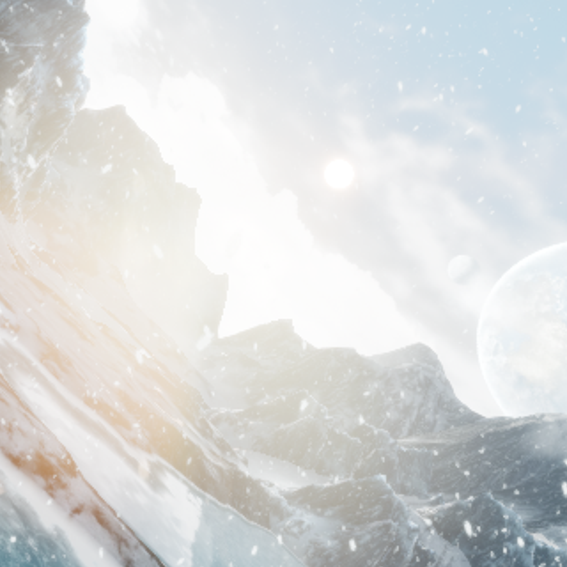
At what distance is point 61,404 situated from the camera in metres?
16.3

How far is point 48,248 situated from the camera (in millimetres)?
62676

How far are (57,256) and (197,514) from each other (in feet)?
164

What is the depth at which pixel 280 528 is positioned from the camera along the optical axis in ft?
97.7

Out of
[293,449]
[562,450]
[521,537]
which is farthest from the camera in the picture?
[562,450]

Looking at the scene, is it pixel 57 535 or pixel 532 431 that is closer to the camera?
pixel 57 535

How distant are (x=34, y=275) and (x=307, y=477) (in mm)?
24972

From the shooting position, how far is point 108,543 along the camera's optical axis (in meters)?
10.6

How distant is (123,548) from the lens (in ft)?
35.5

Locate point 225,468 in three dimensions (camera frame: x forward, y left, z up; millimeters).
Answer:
(27130, 2915, -8555)

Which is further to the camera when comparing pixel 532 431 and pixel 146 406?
pixel 532 431

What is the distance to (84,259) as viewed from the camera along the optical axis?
66.1 meters

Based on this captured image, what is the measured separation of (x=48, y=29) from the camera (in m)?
34.0

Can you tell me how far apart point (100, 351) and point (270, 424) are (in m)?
21.1

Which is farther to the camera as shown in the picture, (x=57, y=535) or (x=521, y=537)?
(x=521, y=537)

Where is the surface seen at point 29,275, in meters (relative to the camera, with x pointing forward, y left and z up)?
(28.04, 13.30, 0.47)

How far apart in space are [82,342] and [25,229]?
613 inches

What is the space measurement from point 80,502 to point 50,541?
55.7 inches

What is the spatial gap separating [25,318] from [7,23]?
22566 mm

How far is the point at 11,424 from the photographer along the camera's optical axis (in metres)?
10.6

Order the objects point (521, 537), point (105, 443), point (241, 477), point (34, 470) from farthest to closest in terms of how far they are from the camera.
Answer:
1. point (521, 537)
2. point (241, 477)
3. point (105, 443)
4. point (34, 470)

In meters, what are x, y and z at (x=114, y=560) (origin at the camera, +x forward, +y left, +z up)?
(10.35, 3.14, -4.97)

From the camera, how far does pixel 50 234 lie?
64066mm
